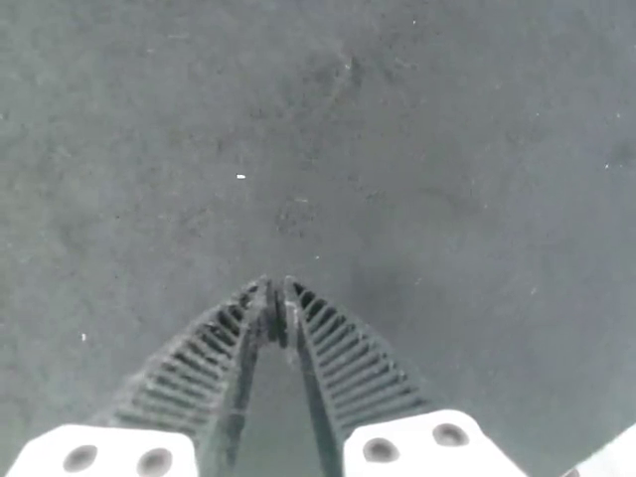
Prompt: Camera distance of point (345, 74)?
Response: 163 mm

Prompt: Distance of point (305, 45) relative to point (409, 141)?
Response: 51 mm

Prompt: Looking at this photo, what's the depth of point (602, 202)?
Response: 186 mm

